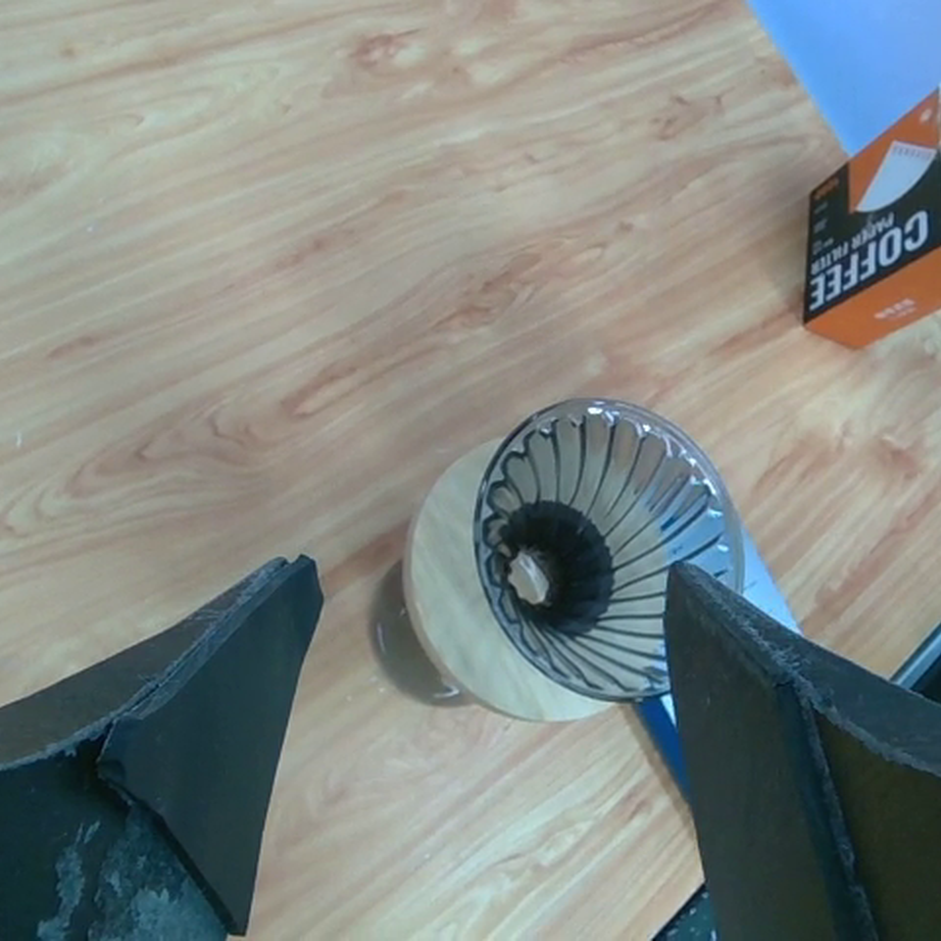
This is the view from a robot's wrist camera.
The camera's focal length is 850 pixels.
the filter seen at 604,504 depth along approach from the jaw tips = 12.9 centimeters
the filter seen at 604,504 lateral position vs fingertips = 4.8 centimeters right
